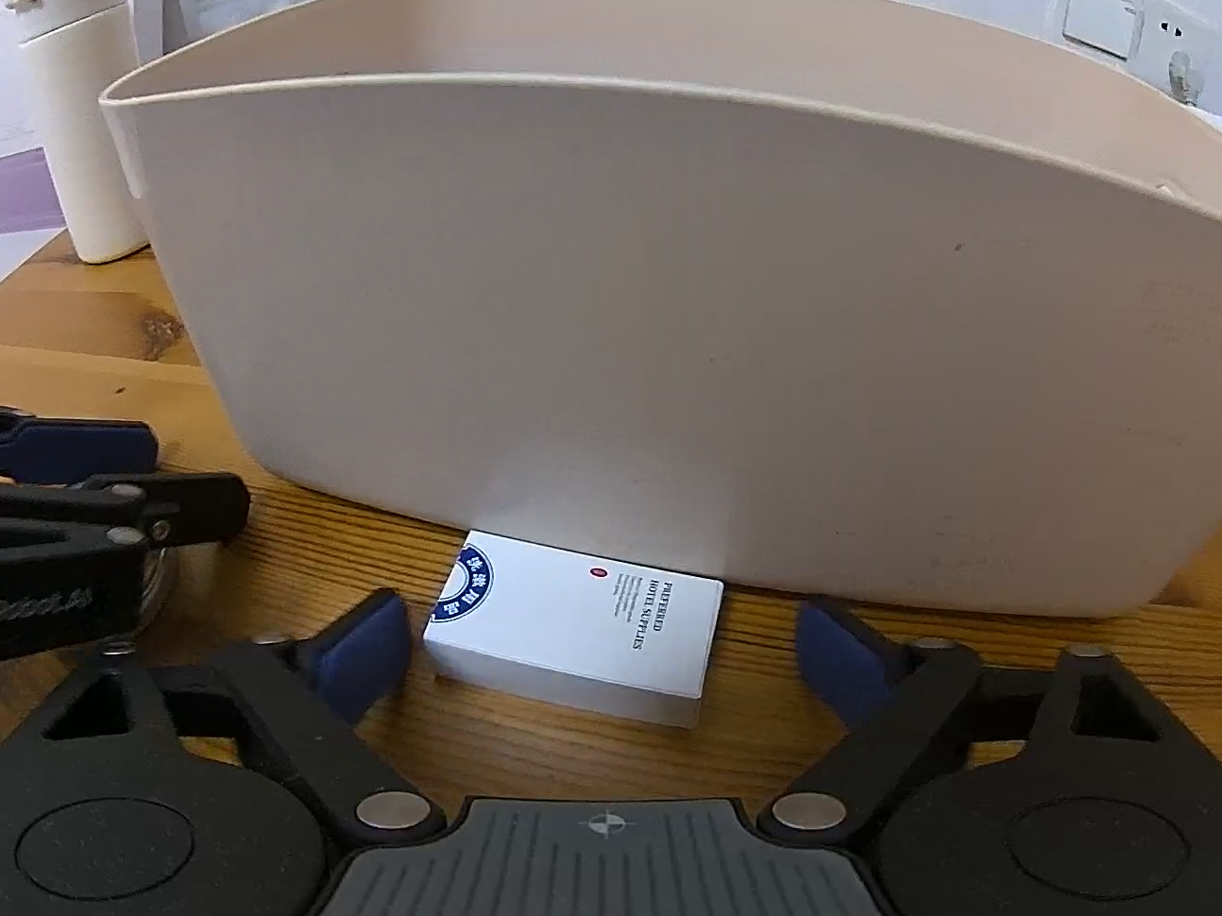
Moving the white box seen at (525, 619) over to the white plastic bottle requires a horizontal shift in the frame to the left.
Relative to the white plastic bottle, the white box seen at (525, 619) in camera depth is closer.
For the white plastic bottle versus the white box seen at (525, 619) in the camera frame, the vertical direction is up.
